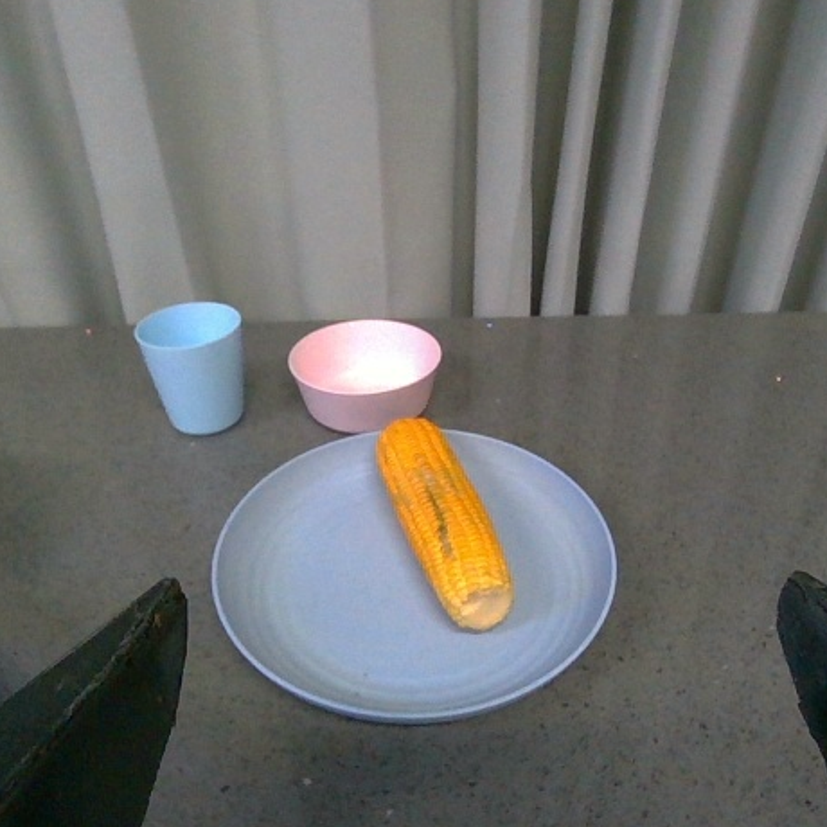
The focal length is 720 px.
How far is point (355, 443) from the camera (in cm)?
48.4
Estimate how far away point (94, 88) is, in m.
0.579
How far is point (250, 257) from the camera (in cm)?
70.7
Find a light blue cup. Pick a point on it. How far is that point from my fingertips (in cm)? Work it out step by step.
Where the fingertips would meet: at (477, 595), depth ≈ 10.0 cm
Light blue cup: at (195, 362), depth ≈ 50.2 cm
Ahead = object depth - fingertip depth = 50.2 - 10.0 = 40.2 cm
Right of the fingertips ≈ -16.6 cm
Down from the fingertips ≈ -7.3 cm
Total distance = √(ahead² + right² + down²) = √(40.2² + (-16.6)² + (-7.3)²) = 44.1 cm
